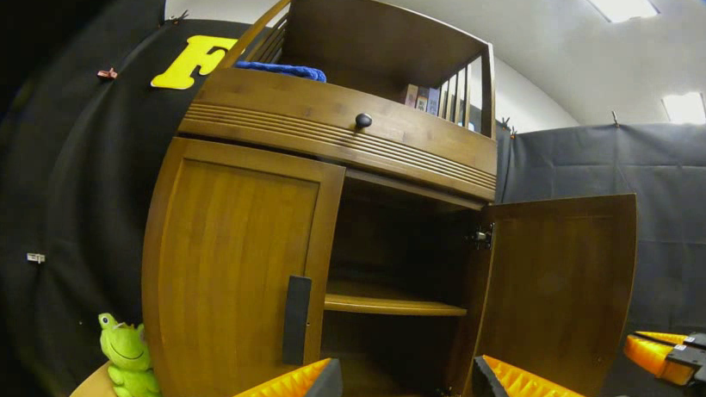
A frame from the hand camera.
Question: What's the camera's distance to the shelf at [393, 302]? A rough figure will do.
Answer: about 45 cm

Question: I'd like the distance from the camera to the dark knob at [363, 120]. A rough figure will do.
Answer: about 43 cm

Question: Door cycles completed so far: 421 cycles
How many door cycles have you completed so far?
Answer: 421 cycles.

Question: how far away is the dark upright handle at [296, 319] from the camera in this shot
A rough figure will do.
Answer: about 34 cm

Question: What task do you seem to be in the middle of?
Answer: I seem to be opening or closing the doors of a wooden cabinet.

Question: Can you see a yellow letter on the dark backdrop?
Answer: Yes, a yellow F.

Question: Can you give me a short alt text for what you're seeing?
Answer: A wrist-camera view of a brown wooden cabinet with its right door open, set against dark drapes.

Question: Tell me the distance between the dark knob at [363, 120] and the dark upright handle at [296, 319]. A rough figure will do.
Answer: about 35 cm

